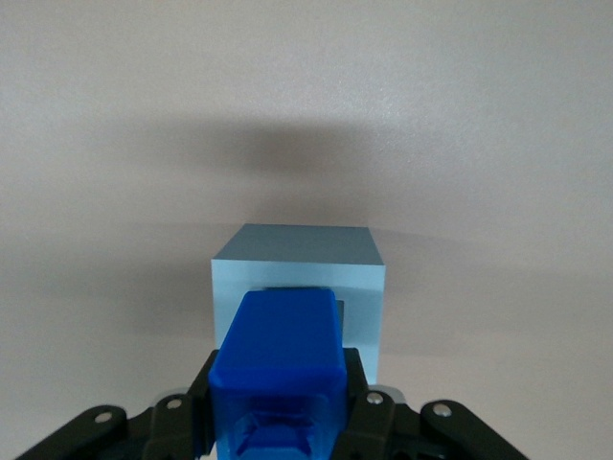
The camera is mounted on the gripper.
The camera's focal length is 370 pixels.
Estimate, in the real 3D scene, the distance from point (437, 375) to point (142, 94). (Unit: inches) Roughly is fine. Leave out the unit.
12
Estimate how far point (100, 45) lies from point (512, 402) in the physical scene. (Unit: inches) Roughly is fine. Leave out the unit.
16
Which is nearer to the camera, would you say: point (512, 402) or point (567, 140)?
point (567, 140)
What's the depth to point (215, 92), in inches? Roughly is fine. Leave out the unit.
10
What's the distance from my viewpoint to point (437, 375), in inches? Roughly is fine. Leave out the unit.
11
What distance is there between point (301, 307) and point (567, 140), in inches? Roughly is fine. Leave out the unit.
8
